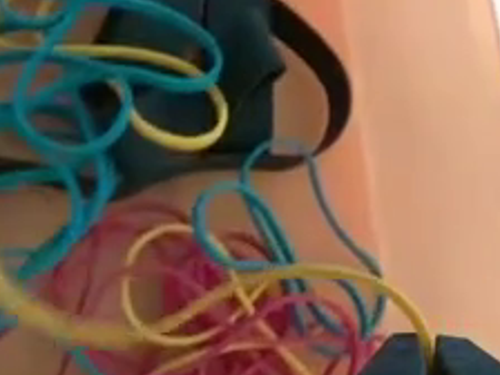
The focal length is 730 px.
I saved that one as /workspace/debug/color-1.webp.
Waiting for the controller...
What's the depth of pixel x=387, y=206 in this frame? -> 25.3 centimeters
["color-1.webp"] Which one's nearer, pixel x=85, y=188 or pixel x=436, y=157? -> pixel x=85, y=188
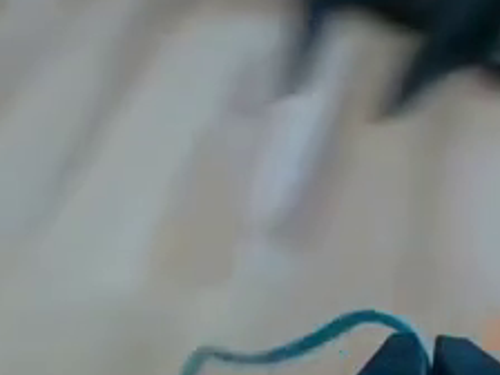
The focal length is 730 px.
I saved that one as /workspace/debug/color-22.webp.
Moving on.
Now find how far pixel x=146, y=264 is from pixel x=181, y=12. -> 21.9 centimeters
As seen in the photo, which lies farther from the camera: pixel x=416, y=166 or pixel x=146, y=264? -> pixel x=416, y=166
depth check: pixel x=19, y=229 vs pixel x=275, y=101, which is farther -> pixel x=275, y=101
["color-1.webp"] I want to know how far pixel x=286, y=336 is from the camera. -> 21.2 centimeters
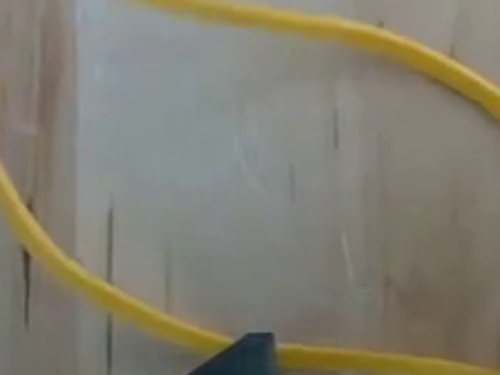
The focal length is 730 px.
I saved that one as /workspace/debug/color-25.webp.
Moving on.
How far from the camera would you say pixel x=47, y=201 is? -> 11.8 centimeters
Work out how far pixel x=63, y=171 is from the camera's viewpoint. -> 11.8 centimeters
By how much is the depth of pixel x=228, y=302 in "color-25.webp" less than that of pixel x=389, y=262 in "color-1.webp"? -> 13.5 centimeters
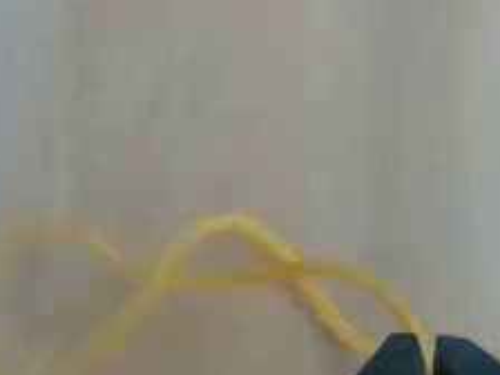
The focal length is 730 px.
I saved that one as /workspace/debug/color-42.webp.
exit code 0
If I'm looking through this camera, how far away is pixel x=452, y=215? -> 15.2 centimeters
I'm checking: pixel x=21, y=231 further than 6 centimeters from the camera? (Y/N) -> Y
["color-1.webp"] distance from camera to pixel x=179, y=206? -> 22.3 centimeters
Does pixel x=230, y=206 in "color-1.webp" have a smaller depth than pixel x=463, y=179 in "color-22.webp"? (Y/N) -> Y
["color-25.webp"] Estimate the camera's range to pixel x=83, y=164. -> 11.8 centimeters
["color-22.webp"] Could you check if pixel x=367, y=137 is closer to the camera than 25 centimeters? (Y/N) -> N
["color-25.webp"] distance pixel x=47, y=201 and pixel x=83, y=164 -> 0.8 centimeters
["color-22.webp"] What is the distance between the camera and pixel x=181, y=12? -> 51.4 centimeters
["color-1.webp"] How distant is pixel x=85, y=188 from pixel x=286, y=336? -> 6.9 centimeters
